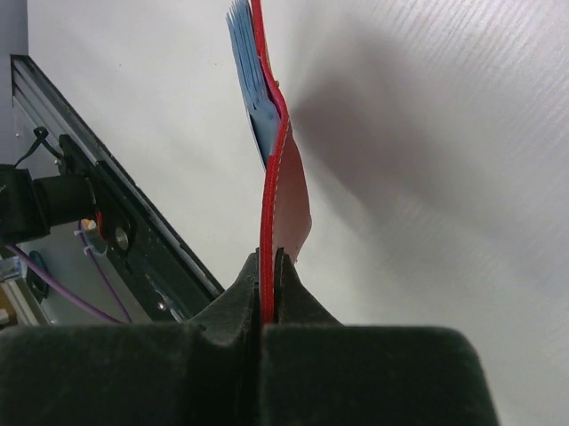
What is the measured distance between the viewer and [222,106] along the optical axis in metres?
0.281

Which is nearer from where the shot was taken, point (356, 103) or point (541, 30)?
point (541, 30)

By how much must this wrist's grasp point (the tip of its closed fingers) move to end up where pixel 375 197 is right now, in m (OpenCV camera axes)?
(0.061, -0.030, 0.067)

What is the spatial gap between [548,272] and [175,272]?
1.114 feet

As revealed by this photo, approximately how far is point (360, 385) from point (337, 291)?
22.8 cm

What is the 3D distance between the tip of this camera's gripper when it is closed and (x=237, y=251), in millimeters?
169

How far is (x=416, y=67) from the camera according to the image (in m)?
0.183

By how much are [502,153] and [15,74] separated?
2.298 ft

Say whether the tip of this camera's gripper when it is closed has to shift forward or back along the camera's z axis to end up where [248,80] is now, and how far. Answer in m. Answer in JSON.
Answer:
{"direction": "back", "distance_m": 0.020}

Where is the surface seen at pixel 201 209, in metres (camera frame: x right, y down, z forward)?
(-0.081, -0.006, 0.332)

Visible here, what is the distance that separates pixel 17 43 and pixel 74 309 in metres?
0.467

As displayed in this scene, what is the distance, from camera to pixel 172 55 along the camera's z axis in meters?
0.304

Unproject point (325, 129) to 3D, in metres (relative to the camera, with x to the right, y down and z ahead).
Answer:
(0.025, -0.056, 0.226)

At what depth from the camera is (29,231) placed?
0.383 meters

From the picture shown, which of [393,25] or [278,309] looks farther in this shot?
[393,25]

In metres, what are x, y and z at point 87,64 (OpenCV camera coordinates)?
(-0.233, -0.176, 0.403)

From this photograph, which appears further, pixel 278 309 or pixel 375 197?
pixel 375 197

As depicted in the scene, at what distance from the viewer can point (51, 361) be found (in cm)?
3.2

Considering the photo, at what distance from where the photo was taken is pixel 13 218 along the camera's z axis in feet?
1.216

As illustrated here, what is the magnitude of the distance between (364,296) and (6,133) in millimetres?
707

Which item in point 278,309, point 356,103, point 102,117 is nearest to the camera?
point 278,309

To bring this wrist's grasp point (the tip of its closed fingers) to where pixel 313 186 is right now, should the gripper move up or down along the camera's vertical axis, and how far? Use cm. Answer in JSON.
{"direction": "up", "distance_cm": 3.9}

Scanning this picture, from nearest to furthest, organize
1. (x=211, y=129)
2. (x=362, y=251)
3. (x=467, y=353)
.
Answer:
1. (x=467, y=353)
2. (x=362, y=251)
3. (x=211, y=129)

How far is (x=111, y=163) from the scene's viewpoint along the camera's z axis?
429 mm

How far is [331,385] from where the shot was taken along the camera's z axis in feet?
0.100

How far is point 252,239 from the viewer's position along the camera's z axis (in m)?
0.297

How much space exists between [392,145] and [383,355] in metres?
0.185
